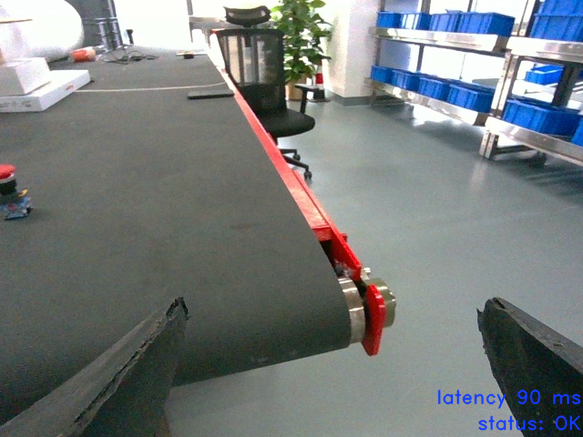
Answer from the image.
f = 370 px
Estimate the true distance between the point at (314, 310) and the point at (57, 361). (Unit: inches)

10.3 inches

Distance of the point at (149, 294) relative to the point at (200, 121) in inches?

29.4 inches

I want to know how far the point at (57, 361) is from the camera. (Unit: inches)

13.8 inches

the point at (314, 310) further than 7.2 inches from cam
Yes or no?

Yes

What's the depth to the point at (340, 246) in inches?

20.7 inches

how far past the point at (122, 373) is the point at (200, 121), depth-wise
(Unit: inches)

38.8 inches

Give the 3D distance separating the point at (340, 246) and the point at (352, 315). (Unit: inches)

4.7 inches

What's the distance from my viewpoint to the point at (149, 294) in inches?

16.7 inches

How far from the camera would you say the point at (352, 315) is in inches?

17.0 inches

